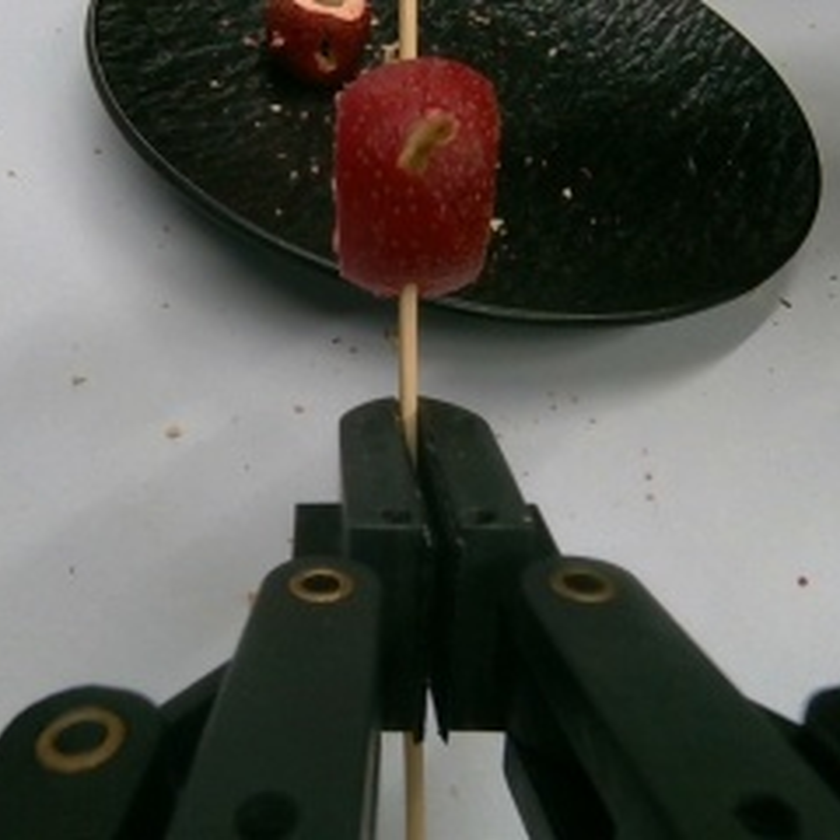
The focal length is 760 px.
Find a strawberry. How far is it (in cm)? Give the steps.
Pixel: (418, 110)
Opposite edges: (416, 61), (416, 281)
Apparent span = 281 - 61 = 220 px
True span ≈ 2.3 cm
Distance = focal length × true span / apparent span = 760 × 2.3 / 220 = 7.9 cm
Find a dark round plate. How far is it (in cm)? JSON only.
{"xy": [656, 211], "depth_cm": 20.3}
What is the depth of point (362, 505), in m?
0.080
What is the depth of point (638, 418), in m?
0.177
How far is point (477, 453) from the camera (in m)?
0.087
